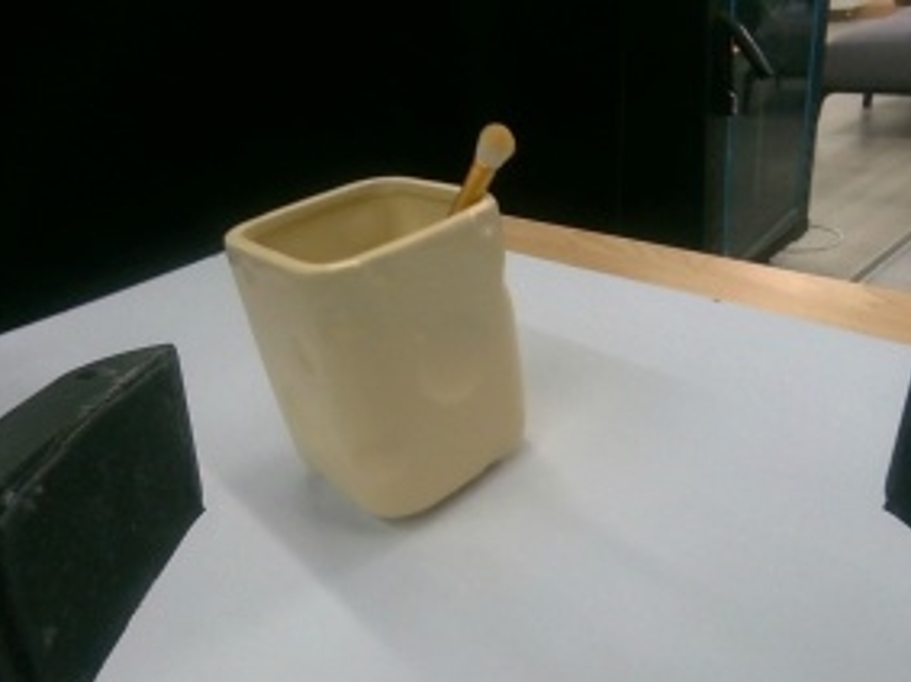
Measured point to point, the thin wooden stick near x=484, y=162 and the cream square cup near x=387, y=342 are 7.7 cm apart.
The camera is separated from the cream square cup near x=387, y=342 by 23.4 cm.
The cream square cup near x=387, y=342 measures 9.8 cm across.
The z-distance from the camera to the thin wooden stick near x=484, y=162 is 25.4 cm.
